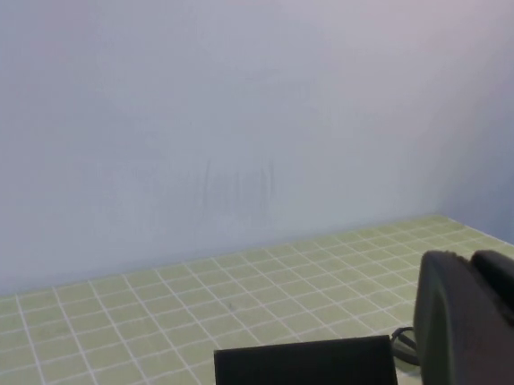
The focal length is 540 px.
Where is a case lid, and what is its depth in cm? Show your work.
Position in the image: (304, 363)
Endpoints: (214, 359), (393, 359)
Apparent span = 393 - 214 = 179 px
True span ≈ 16.3 cm
Distance = focal length × true span / apparent span = 540 × 16.3 / 179 = 49.2 cm
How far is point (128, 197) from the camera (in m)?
0.786
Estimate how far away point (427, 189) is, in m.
1.051
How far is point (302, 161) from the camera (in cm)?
91.1
